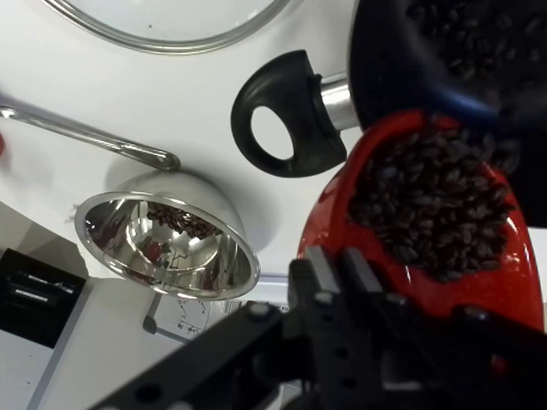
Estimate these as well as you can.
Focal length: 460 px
The physical width of the pot handle comes out to 5.6 cm.
The true width of the steel bowl at pixel 192,267 is 18.0 cm.
The depth of the red bowl at pixel 504,289 is 22.0 cm.
The lid at pixel 187,27 and the pot handle at pixel 281,88 are 14.0 cm apart.
